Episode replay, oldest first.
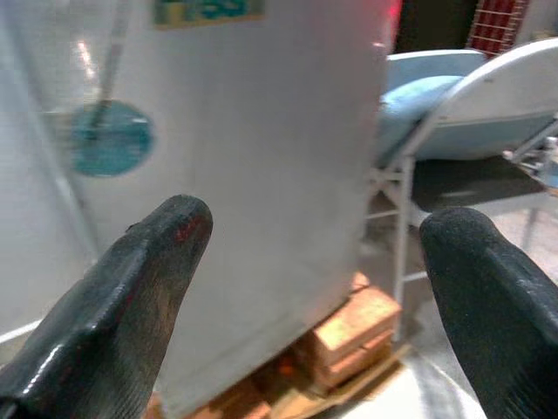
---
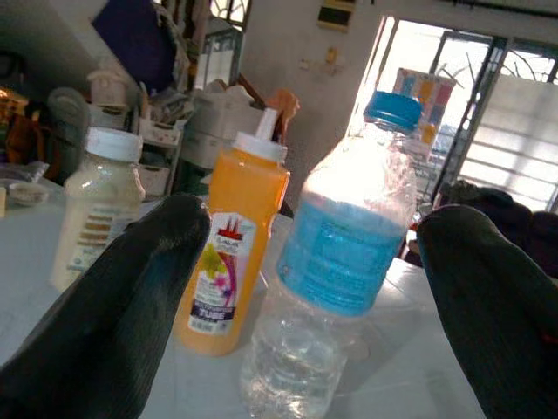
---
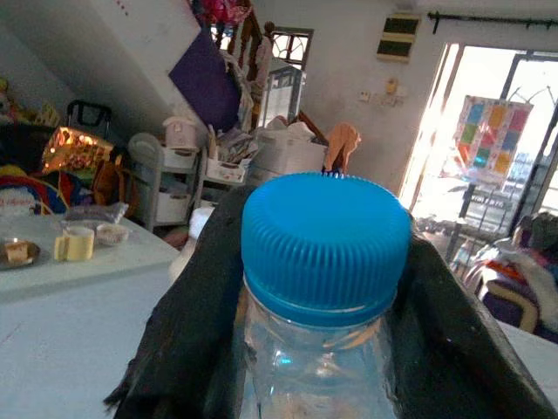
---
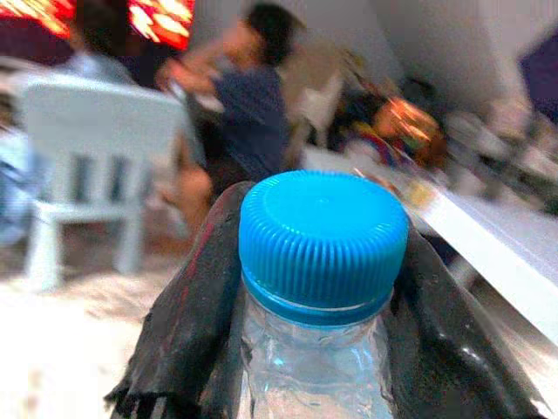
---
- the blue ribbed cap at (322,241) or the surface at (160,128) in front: The blue ribbed cap at (322,241).
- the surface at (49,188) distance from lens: 90 cm.
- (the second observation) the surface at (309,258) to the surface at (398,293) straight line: 36 cm.
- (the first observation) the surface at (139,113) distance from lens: 31 cm.
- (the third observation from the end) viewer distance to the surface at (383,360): 33 cm.
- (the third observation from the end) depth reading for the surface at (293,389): 21 cm.
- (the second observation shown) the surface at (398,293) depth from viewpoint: 51 cm.
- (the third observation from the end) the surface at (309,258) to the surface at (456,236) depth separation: 11 cm.
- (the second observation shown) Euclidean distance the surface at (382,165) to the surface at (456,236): 10 cm.
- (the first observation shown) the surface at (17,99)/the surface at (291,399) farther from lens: The surface at (291,399).
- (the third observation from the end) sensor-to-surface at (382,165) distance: 18 cm.
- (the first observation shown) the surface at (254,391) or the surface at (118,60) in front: The surface at (118,60).
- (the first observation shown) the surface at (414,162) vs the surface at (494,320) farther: The surface at (414,162).
